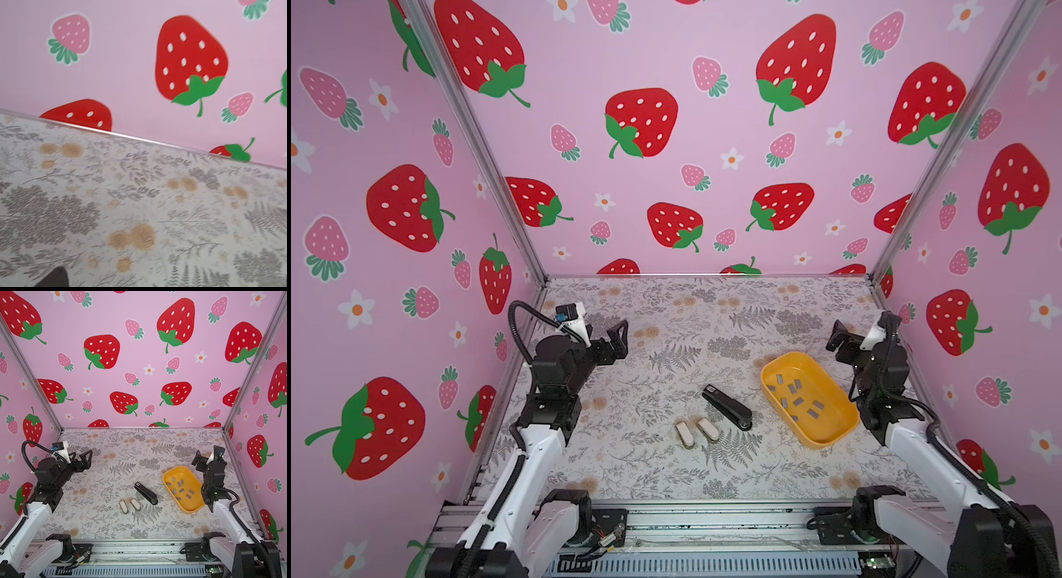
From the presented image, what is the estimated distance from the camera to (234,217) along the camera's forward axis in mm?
469

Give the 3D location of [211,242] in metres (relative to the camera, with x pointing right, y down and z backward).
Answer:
(0.131, 0.178, -0.408)

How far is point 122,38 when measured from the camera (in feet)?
1.520

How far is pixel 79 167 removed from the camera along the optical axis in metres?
0.460

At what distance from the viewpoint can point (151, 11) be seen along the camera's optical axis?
0.435m

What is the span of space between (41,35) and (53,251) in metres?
0.355

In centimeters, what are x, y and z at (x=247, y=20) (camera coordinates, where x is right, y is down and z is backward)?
(21.7, -23.9, -44.2)

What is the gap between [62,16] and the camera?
439mm

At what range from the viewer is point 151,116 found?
22.42 inches

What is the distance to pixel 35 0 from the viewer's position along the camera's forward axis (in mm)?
424

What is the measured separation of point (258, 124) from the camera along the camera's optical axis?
1.966ft

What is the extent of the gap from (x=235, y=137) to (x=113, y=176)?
14.59 inches

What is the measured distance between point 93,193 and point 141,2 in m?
0.339

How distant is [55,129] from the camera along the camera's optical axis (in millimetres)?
518

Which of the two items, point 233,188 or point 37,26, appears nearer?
point 37,26

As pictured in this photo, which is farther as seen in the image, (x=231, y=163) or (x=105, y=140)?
(x=231, y=163)

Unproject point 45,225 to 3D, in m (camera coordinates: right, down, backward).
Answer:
(-0.143, 0.116, -0.363)

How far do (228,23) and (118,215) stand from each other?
0.415 metres

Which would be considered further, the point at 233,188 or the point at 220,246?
the point at 233,188

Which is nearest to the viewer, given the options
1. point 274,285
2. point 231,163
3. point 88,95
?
point 274,285

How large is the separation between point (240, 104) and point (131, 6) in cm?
33.3

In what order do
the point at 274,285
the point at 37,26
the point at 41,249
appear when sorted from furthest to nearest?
the point at 37,26
the point at 274,285
the point at 41,249

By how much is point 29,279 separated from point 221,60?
50.1cm
